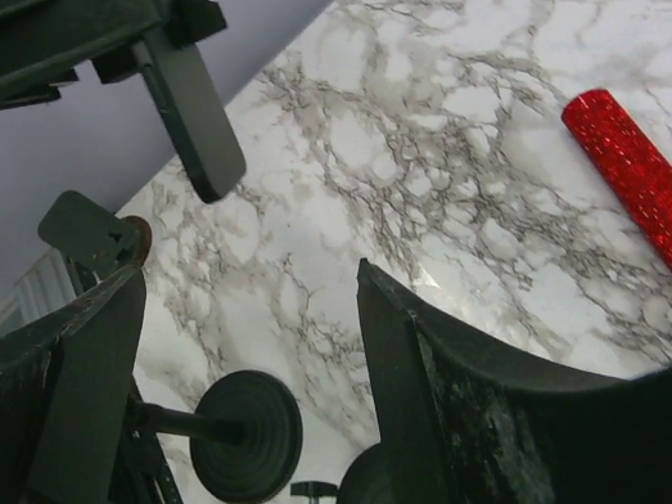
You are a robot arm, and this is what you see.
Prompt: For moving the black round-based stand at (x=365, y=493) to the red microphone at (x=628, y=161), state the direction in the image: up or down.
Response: Up

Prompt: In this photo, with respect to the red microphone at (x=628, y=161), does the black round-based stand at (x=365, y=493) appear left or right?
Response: Left

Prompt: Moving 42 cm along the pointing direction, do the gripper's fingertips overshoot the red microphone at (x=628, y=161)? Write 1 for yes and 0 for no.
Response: 1

